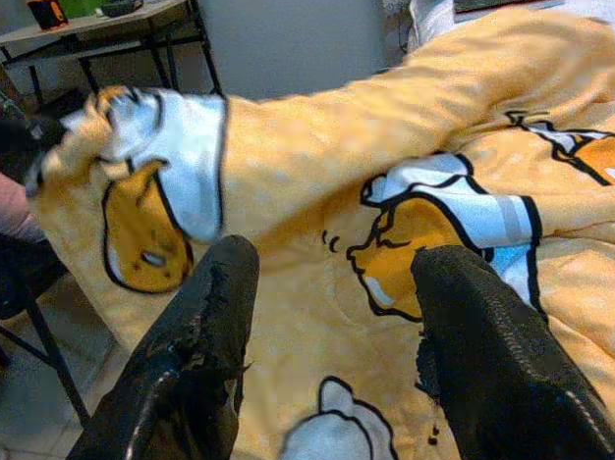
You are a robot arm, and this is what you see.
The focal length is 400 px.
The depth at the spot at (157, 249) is 359 mm.
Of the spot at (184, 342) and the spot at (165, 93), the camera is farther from the spot at (165, 93).
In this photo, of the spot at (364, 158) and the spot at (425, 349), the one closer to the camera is the spot at (425, 349).
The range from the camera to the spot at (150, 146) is 340 mm.
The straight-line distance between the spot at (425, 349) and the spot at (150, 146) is 312 mm.
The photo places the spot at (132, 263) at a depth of 371 mm.
